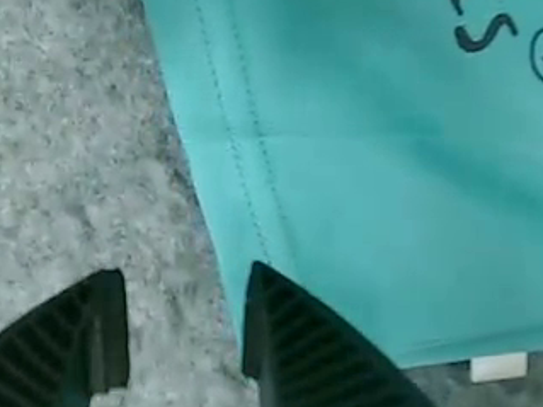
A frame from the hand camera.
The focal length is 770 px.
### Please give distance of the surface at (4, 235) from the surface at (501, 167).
115 millimeters

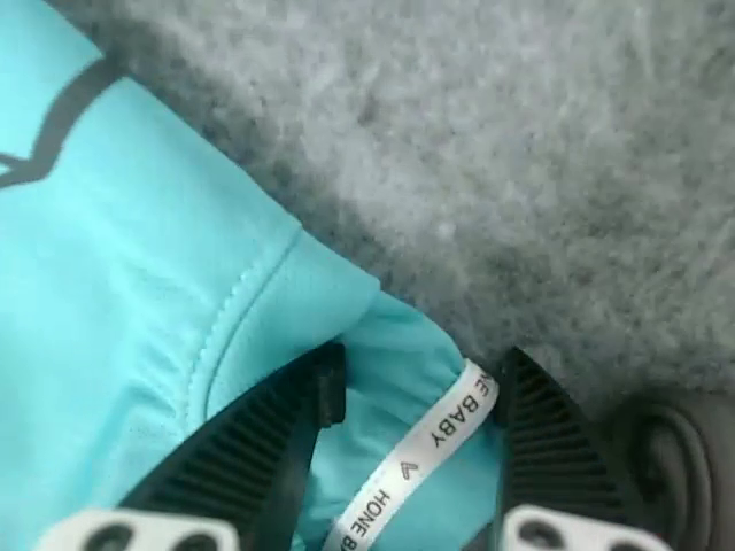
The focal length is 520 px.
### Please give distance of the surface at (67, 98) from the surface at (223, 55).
27 millimeters

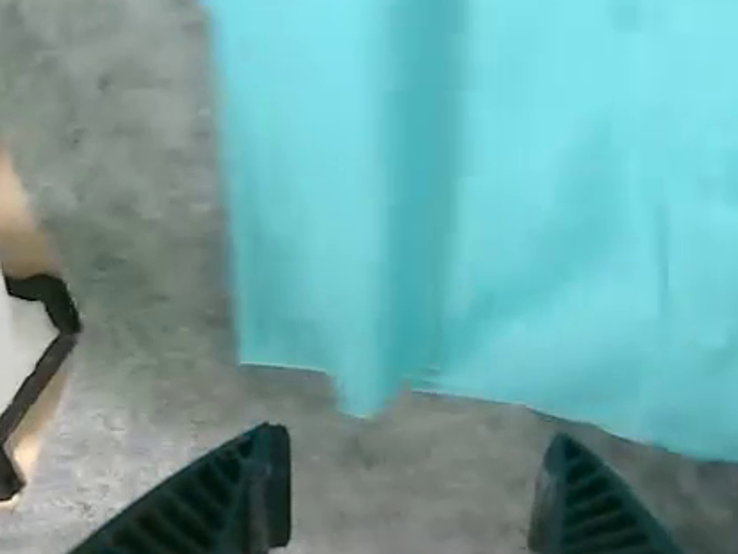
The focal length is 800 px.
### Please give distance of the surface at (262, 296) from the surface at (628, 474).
92 millimeters

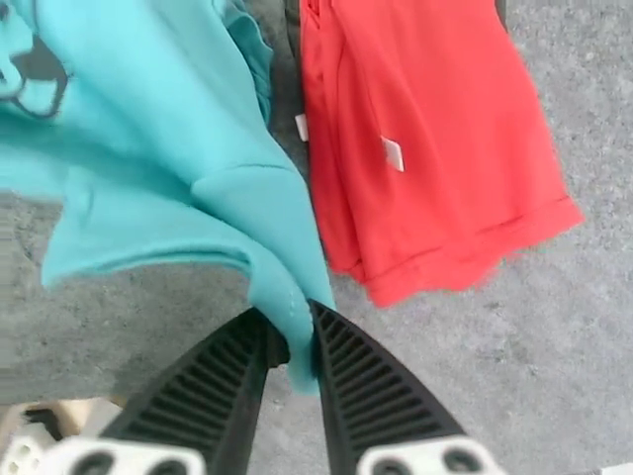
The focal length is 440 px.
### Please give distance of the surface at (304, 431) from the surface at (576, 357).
220 millimeters

